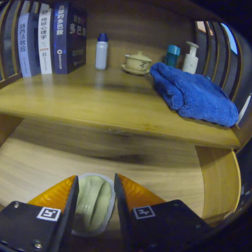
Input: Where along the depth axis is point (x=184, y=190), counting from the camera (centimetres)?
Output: Approximately 21.2 cm.
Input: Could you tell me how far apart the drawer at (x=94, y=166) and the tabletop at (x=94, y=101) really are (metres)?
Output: Approximately 0.139 m.
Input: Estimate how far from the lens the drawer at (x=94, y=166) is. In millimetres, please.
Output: Approximately 223 mm.
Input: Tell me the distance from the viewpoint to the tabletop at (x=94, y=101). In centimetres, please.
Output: Approximately 19.0 cm.
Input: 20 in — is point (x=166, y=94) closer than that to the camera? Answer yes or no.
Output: Yes.
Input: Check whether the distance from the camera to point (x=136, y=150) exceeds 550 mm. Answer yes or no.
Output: No.
